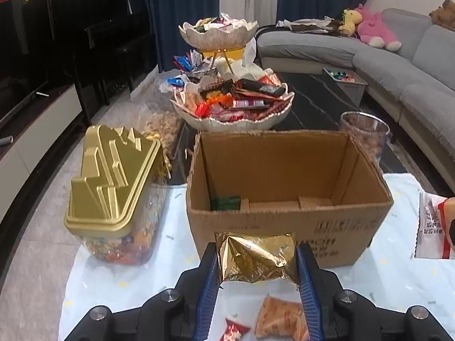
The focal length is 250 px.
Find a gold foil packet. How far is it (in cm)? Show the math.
Location: (251, 259)
Opposite edges: (219, 257), (295, 259)
Size in the image = sqrt((295 - 219)^2 + (259 - 257)^2) = 76 px
Actual size ≈ 3.5 cm
Distance = focal length * actual size / size in the image = 250 * 3.5 / 76 = 11.5 cm
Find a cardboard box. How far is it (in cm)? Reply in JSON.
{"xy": [313, 185], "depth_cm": 41.9}
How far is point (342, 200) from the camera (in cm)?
40.3
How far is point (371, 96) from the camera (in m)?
1.53
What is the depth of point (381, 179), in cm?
28.1
